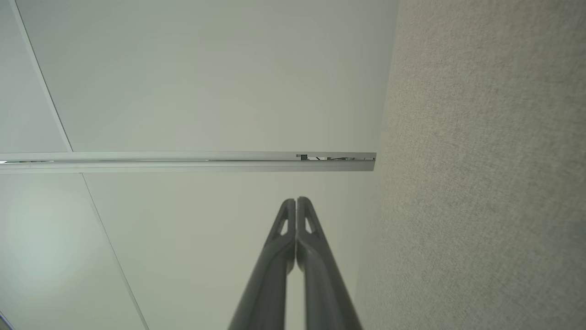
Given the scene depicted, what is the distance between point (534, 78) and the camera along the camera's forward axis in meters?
0.124

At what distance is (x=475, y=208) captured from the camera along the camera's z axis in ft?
0.544

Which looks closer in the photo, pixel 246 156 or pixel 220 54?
pixel 220 54

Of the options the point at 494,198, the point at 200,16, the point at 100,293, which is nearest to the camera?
the point at 494,198

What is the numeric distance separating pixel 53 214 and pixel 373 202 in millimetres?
1072

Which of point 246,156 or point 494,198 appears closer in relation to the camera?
point 494,198

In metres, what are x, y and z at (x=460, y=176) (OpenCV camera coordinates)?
(0.137, -0.006, 0.184)

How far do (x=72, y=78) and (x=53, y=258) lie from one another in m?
0.708

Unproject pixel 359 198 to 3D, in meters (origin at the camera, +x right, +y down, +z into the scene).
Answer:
(0.223, 0.052, 0.769)

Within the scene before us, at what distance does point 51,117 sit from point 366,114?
3.114 feet

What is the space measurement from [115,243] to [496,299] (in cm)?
104.9

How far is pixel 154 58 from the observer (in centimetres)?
60.6

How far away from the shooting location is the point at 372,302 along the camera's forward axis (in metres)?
0.382

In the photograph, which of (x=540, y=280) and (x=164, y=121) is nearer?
(x=540, y=280)

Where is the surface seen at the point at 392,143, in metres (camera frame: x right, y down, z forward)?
(0.145, -0.059, 0.333)

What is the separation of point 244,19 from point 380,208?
1.892 feet

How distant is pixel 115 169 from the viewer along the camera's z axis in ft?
2.342

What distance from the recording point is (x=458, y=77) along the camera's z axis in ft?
0.622

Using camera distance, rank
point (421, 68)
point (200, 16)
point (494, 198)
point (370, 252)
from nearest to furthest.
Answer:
point (494, 198) < point (421, 68) < point (370, 252) < point (200, 16)

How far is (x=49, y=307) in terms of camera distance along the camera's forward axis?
946 mm

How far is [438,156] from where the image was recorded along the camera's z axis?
215 millimetres

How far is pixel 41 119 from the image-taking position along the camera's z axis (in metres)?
0.654

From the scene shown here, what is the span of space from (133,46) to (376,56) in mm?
654
